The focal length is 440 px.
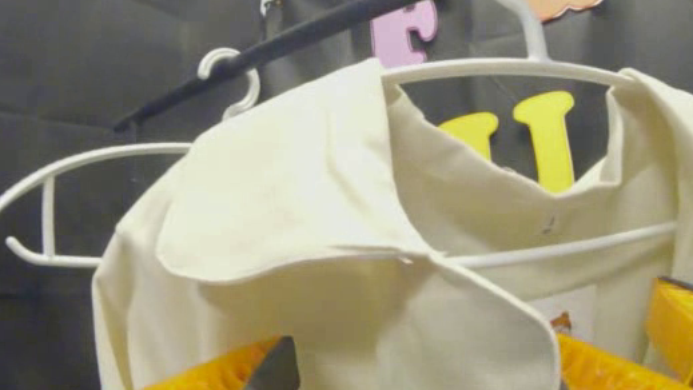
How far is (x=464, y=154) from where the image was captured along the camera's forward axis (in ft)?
0.574

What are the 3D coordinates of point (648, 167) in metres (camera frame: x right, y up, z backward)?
(0.166, 0.010, -0.194)

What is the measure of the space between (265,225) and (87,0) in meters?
1.043

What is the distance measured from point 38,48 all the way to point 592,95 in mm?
1187

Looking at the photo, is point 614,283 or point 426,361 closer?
point 426,361

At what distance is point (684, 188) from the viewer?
175 mm

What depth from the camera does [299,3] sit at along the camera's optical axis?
1238 millimetres

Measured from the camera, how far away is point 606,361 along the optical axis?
10.6 cm

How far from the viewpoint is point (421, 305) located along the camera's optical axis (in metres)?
0.125

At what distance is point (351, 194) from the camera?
4.94 inches

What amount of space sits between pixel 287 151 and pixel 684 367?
0.159m

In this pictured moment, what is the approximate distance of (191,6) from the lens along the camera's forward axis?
1070mm

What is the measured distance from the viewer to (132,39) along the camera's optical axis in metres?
0.907

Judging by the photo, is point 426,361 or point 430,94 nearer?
point 426,361

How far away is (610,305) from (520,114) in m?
0.696

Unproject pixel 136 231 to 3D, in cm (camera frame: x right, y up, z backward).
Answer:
(-8.2, -1.9, -15.5)

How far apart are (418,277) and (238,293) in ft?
0.207

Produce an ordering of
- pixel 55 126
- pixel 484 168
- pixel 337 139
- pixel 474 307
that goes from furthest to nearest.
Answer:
1. pixel 55 126
2. pixel 484 168
3. pixel 337 139
4. pixel 474 307

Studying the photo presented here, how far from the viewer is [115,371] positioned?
15.1 cm

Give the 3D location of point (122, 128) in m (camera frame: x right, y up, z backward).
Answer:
(-0.298, 0.085, -0.503)

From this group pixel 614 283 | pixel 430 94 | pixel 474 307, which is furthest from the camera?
pixel 430 94

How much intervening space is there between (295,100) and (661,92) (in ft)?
0.617

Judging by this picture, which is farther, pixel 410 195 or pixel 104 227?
pixel 104 227
